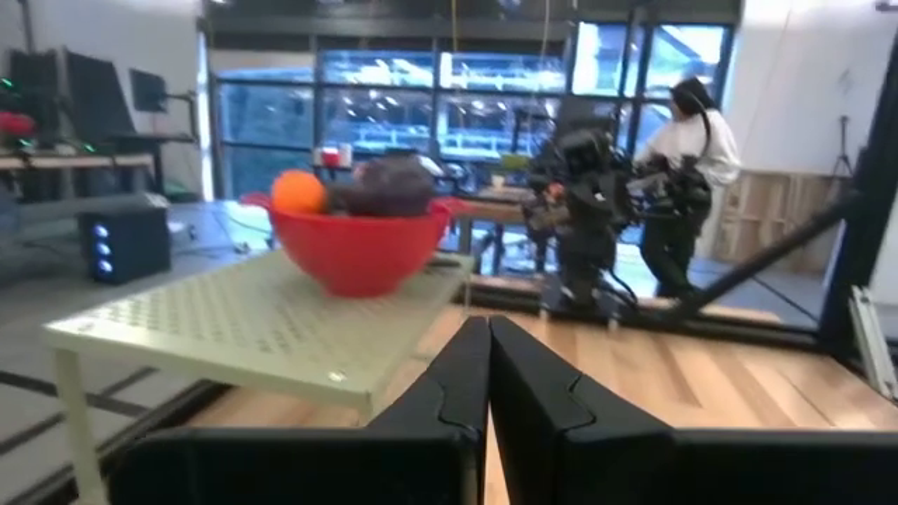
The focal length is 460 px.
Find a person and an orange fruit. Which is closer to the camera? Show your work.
Person: at (682, 135), depth: about 250.4 cm
Orange fruit: at (299, 194), depth: about 35.3 cm
Comparison: 35.3 < 250.4
Closer to the camera: orange fruit
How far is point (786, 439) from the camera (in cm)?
3.4
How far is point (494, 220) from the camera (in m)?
2.016
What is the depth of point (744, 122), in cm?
400.8
